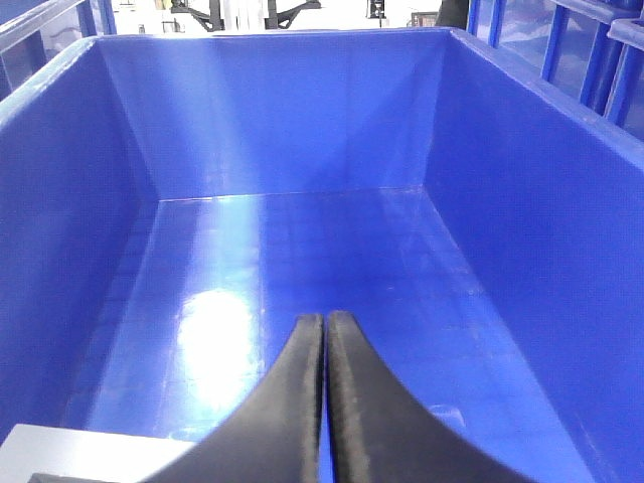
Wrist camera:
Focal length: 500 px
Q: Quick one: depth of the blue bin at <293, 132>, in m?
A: The camera is 0.517m from the blue bin at <293, 132>.
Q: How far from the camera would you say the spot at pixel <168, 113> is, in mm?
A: 492mm, roughly.
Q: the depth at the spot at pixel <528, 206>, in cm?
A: The spot at pixel <528, 206> sits about 34.2cm away.
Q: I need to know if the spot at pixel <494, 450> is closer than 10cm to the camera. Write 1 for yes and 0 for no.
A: 0
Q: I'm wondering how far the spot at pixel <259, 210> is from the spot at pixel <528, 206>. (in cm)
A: approx 27.8cm
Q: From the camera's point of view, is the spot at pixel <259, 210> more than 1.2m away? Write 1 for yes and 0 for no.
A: 0
